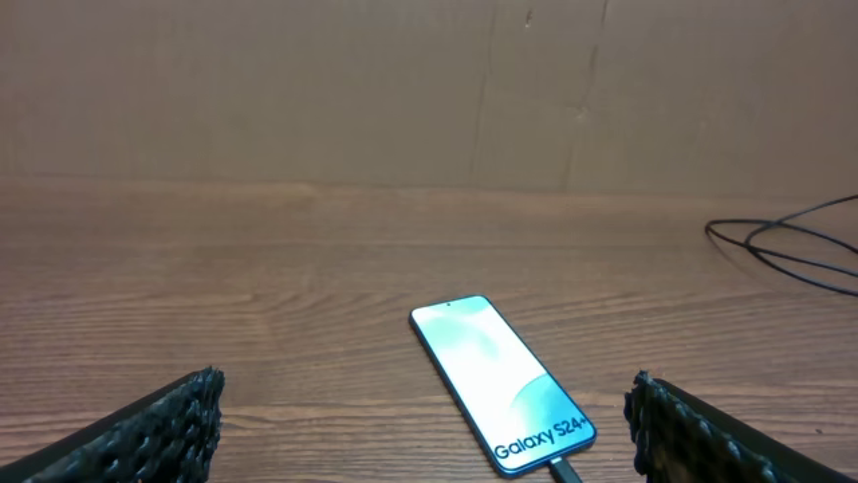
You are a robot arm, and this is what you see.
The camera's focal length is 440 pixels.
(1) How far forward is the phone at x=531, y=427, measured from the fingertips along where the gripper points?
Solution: Approx. 12.8cm
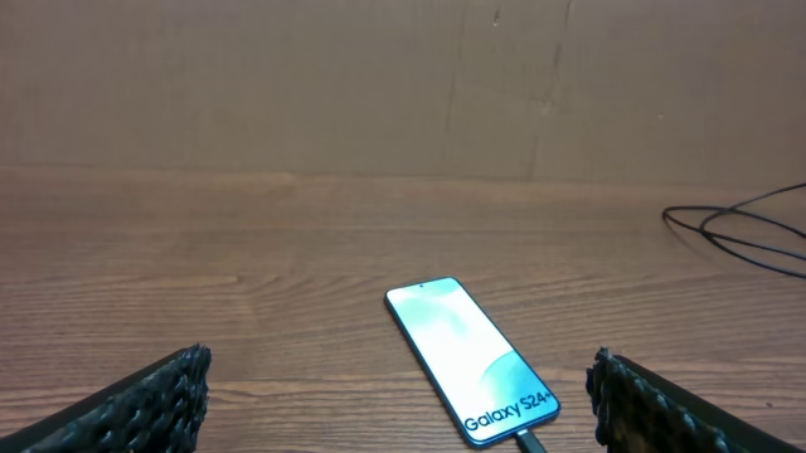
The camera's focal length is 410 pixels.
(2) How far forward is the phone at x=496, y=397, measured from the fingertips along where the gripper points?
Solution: Approx. 13.1cm
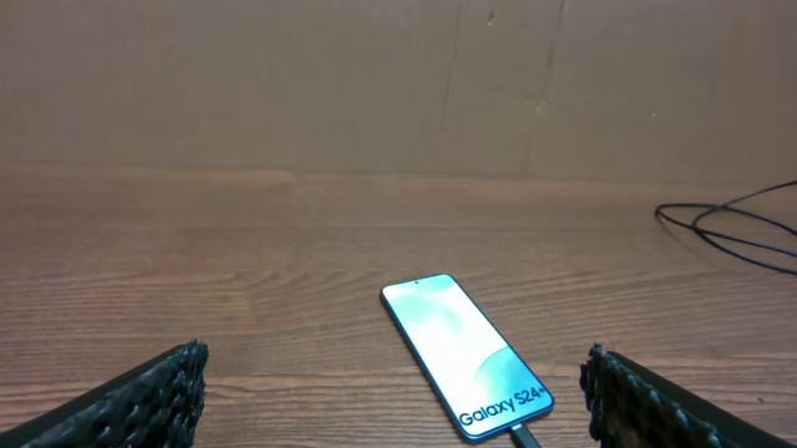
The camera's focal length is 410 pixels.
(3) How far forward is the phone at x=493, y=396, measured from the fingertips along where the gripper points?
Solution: Approx. 12.8cm
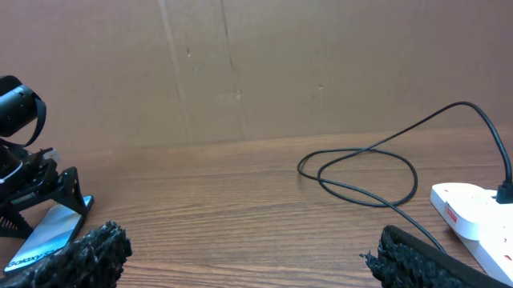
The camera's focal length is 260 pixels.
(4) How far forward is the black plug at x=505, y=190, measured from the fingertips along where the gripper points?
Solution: Approx. 15.4cm
